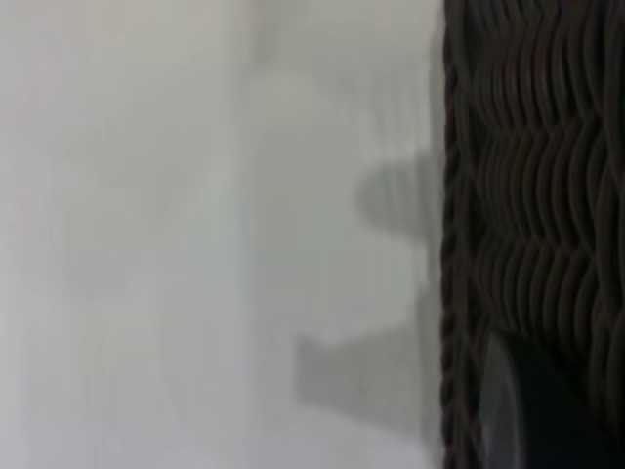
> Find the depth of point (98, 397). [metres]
Looks like 0.271 metres.
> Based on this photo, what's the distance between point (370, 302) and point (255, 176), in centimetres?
Close to 7.1 centimetres.
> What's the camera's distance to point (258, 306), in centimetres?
Somewhere near 25.4 centimetres.
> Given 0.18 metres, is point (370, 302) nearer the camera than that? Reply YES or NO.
NO
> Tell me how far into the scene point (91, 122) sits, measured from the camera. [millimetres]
It's 264 millimetres away.
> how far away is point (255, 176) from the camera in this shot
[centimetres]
It's about 25.0 centimetres away.
